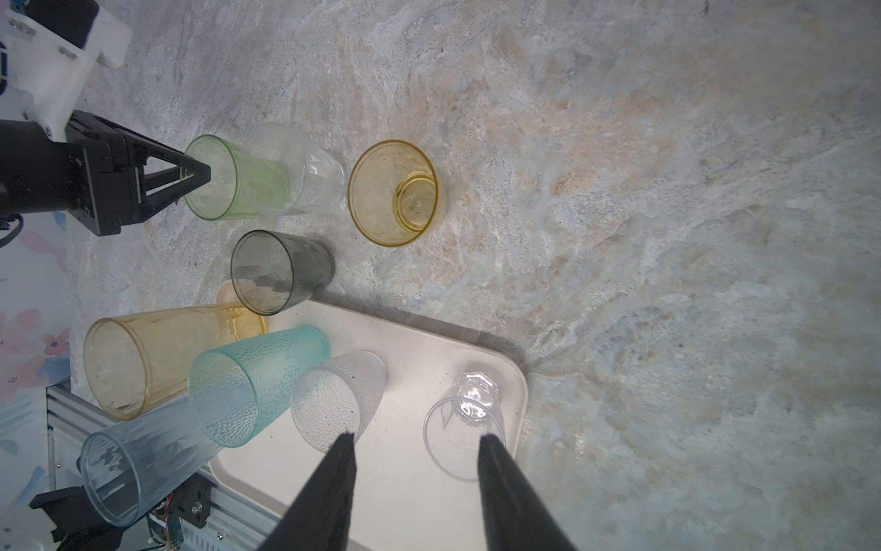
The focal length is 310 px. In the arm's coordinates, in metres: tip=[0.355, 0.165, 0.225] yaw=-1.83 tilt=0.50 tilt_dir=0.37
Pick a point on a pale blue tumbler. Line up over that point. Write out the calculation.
Pale blue tumbler: at (243, 375)
Going straight down, the gripper lands at: (491, 317)
Offset right in the picture ≈ -0.185 m
Offset up in the picture ≈ -0.037 m
Picture right, in the arm's axes = (cos(yaw), sin(yaw)) = (cos(-1.83), sin(-1.83)) = (-0.256, -0.967)
Picture up, in the arm's axes = (-sin(yaw), cos(yaw)) = (0.967, -0.256)
Move = offset right × picture right + offset up × picture up = -0.185 × (-0.256, -0.967) + (-0.037) × (0.967, -0.256) = (0.012, 0.188) m
New position = tip + move = (0.355, 0.165) + (0.012, 0.188) = (0.367, 0.353) m
Distance to move = √(0.012² + 0.188²) = 0.188 m
Already lined up (within 0.02 m)? 0.188 ≥ 0.02, so no
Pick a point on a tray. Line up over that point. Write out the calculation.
Tray: at (414, 508)
Going straight down, the gripper lands at: (491, 317)
Offset right in the picture ≈ -0.080 m
Offset up in the picture ≈ -0.207 m
Picture right, in the arm's axes = (cos(yaw), sin(yaw)) = (cos(-1.83), sin(-1.83)) = (-0.256, -0.967)
Picture up, in the arm's axes = (-sin(yaw), cos(yaw)) = (0.967, -0.256)
Move = offset right × picture right + offset up × picture up = -0.080 × (-0.256, -0.967) + (-0.207) × (0.967, -0.256) = (-0.180, 0.130) m
New position = tip + move = (0.355, 0.165) + (-0.180, 0.130) = (0.175, 0.295) m
Distance to move = √((-0.180)² + 0.130²) = 0.222 m
Already lined up (within 0.02 m)? 0.222 ≥ 0.02, so no
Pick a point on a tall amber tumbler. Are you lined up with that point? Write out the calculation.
Tall amber tumbler: at (142, 351)
Going straight down, the gripper lands at: (491, 317)
Offset right in the picture ≈ -0.266 m
Offset up in the picture ≈ -0.019 m
Picture right, in the arm's axes = (cos(yaw), sin(yaw)) = (cos(-1.83), sin(-1.83)) = (-0.256, -0.967)
Picture up, in the arm's axes = (-sin(yaw), cos(yaw)) = (0.967, -0.256)
Move = offset right × picture right + offset up × picture up = -0.266 × (-0.256, -0.967) + (-0.019) × (0.967, -0.256) = (0.050, 0.262) m
New position = tip + move = (0.355, 0.165) + (0.050, 0.262) = (0.405, 0.427) m
Distance to move = √(0.050² + 0.262²) = 0.267 m
Lined up (within 0.02 m)? 0.267 ≥ 0.02, so no
